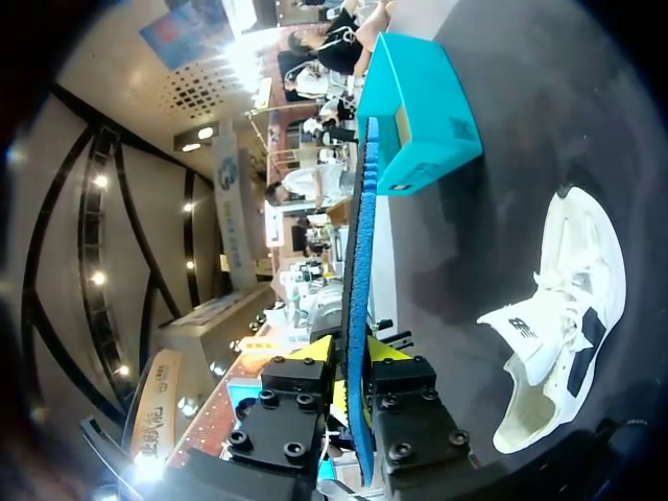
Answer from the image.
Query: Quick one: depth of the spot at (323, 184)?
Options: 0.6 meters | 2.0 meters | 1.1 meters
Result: 2.0 meters
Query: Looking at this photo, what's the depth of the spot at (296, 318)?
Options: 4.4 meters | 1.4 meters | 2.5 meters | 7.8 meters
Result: 1.4 meters
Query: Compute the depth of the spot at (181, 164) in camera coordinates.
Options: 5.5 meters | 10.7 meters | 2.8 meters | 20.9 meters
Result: 5.5 meters
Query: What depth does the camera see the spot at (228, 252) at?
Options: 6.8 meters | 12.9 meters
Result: 6.8 meters
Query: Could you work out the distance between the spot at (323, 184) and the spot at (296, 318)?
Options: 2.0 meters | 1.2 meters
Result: 1.2 meters
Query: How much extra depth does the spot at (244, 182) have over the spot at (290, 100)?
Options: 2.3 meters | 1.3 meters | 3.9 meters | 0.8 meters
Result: 1.3 meters
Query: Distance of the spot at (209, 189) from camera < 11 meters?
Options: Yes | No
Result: Yes
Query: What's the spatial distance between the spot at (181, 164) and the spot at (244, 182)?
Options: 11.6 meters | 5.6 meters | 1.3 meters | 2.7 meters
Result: 2.7 meters
